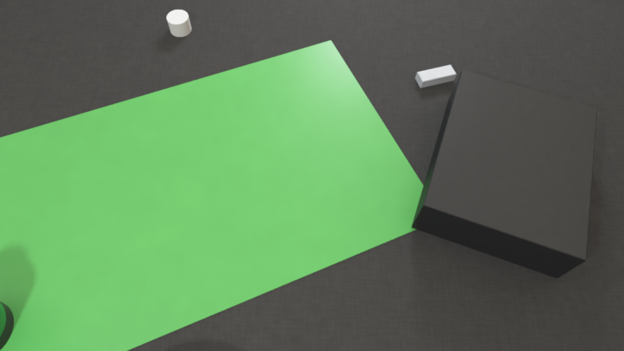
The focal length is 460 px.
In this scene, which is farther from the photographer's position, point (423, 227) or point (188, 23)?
point (188, 23)

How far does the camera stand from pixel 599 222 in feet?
1.758

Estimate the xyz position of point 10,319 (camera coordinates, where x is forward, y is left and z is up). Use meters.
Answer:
(0.452, 0.299, -0.142)

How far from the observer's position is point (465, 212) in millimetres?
470

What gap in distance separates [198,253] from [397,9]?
47.8 cm

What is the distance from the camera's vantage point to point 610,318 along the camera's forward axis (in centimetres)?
48.0

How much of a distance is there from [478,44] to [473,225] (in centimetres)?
33.2

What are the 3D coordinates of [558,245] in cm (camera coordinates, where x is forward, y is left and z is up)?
(45.5, -24.6, -7.0)

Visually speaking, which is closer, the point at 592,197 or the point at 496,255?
the point at 496,255

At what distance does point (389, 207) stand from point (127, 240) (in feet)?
0.982

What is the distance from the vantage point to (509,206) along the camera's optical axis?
0.475 meters

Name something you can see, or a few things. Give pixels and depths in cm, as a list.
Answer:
- cylinder (179, 23): 64.7 cm
- block (435, 76): 62.4 cm
- box (512, 175): 49.5 cm

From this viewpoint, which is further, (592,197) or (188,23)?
(188,23)

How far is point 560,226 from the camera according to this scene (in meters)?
0.466

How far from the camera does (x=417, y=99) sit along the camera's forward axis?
0.621 metres

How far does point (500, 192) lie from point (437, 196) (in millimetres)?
68

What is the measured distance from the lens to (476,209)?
472 millimetres

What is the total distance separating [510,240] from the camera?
18.44 inches
